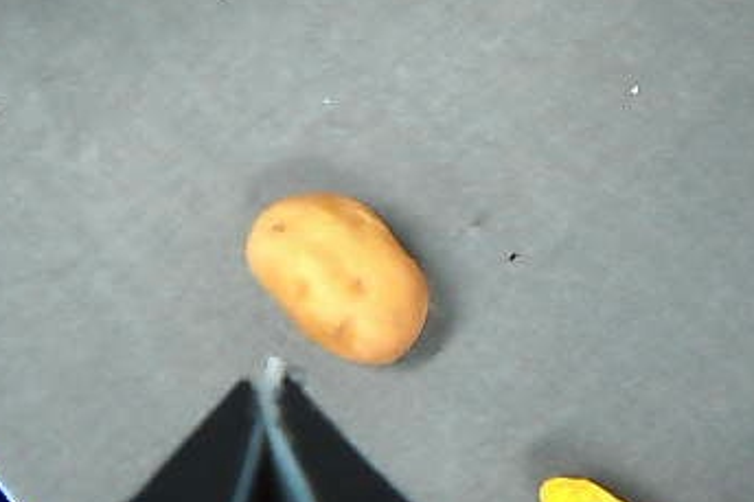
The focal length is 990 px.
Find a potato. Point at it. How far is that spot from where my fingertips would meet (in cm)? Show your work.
Where the fingertips would meet: at (268, 402), depth ~ 13.4 cm
Potato: at (323, 253), depth ~ 43.7 cm
Forward = object depth - fingertip depth = 43.7 - 13.4 = 30.3 cm
Right of the fingertips ~ 2.4 cm
Down from the fingertips ~ -0.7 cm
Distance = sqrt(forward**2 + right**2 + down**2) = sqrt(30.3**2 + 2.4**2 + (-0.7)**2) = 30.4 cm
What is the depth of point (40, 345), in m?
0.479
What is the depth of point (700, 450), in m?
0.450
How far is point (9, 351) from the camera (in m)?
0.479
